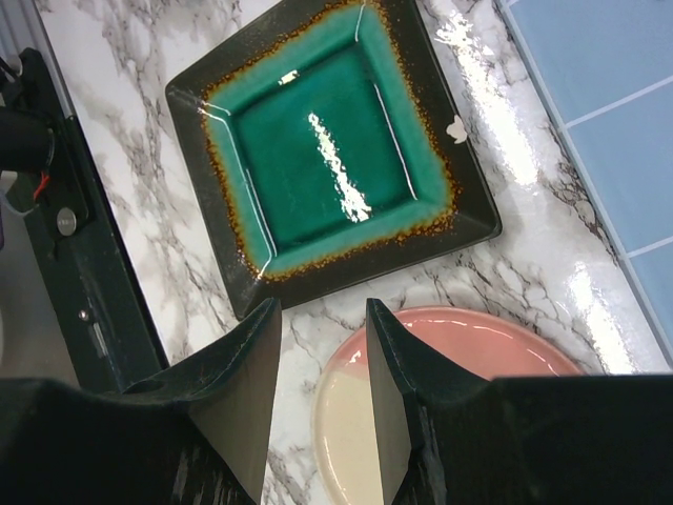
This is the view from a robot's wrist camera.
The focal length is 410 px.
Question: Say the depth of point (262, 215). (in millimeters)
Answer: It's 325 millimeters away.

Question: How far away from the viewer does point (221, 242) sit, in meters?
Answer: 0.33 meters from the camera.

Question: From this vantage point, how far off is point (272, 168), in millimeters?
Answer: The depth is 319 millimeters.

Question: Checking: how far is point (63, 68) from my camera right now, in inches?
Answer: The depth is 17 inches.

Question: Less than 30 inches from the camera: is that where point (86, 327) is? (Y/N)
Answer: Y.

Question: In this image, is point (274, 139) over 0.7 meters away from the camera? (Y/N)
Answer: N.

